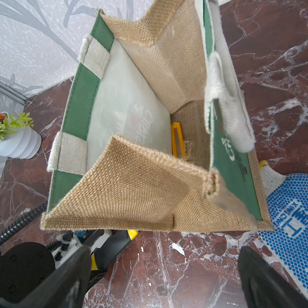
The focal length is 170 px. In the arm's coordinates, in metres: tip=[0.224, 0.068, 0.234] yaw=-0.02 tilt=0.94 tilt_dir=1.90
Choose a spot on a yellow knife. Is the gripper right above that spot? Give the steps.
Yellow knife: at (177, 143)
Spot straight below the gripper: (222, 241)
Gap right in the image ≈ -0.067 m
Gap up in the image ≈ 0.173 m
Image right, in the arm's axes = (cos(yaw), sin(yaw)) = (cos(-0.02), sin(-0.02)) = (1.000, -0.020)
Image up, in the arm's axes = (-sin(yaw), cos(yaw)) = (0.020, 1.000)
Move = gap right × image right + gap up × image up = -0.067 × (1.000, -0.020) + 0.173 × (0.020, 1.000) = (-0.064, 0.174) m
Target = tip + move = (0.224, 0.068) + (-0.064, 0.174) = (0.160, 0.242) m
Length of the move = √((-0.064)² + 0.174²) = 0.185 m
Lined up (within 0.02 m)? 0.185 ≥ 0.02, so no
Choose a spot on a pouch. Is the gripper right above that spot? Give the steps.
Pouch: at (135, 186)
Spot straight below the gripper: (222, 241)
Gap right in the image ≈ -0.050 m
Gap up in the image ≈ 0.049 m
Image right, in the arm's axes = (cos(yaw), sin(yaw)) = (cos(-0.02), sin(-0.02)) = (1.000, -0.020)
Image up, in the arm's axes = (-sin(yaw), cos(yaw)) = (0.020, 1.000)
Move = gap right × image right + gap up × image up = -0.050 × (1.000, -0.020) + 0.049 × (0.020, 1.000) = (-0.049, 0.050) m
Target = tip + move = (0.224, 0.068) + (-0.049, 0.050) = (0.175, 0.118) m
Length of the move = √((-0.049)² + 0.050²) = 0.070 m
Lined up (within 0.02 m)? 0.070 ≥ 0.02, so no
